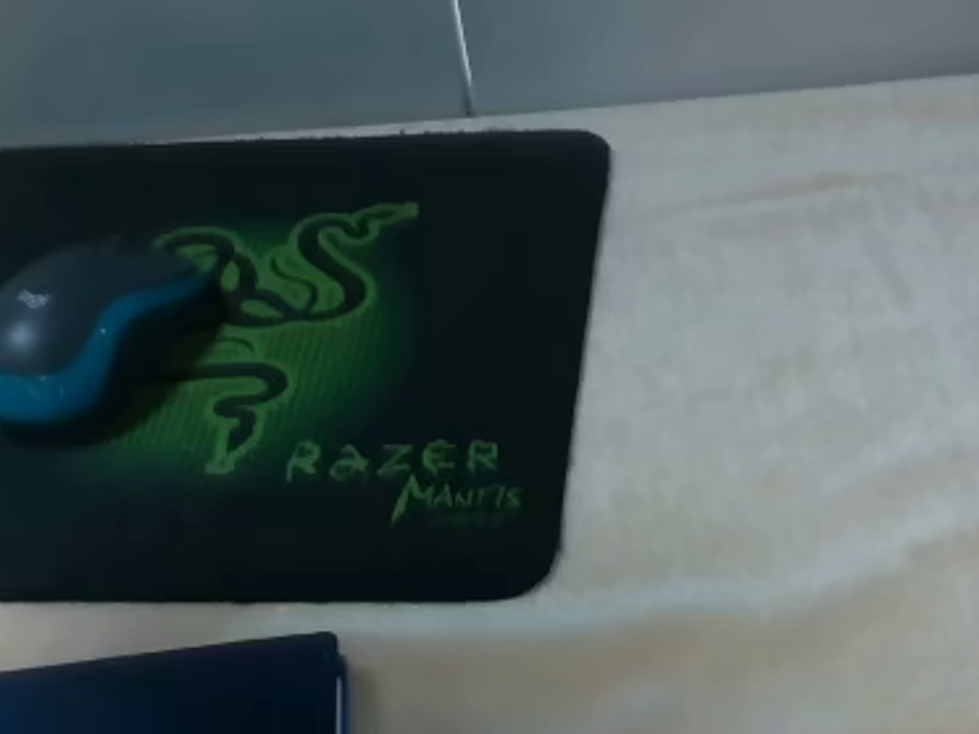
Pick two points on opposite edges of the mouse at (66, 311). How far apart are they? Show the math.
Physical span ≈ 5.8 cm
Edges: (27, 267), (133, 387)
Span in the image = √((133 − 27)² + (387 − 267)²) = 160 px
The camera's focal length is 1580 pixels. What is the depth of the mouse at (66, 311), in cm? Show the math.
Distance = focal length × physical span / span in the image = 1580 × 5.8 / 160 = 57.3 cm
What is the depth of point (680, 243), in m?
0.611
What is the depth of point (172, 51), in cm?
67.0
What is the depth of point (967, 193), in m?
0.614
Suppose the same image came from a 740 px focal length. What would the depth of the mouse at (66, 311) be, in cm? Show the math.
Distance = focal length × physical span / span in the image = 740 × 5.8 / 160 = 26.8 cm
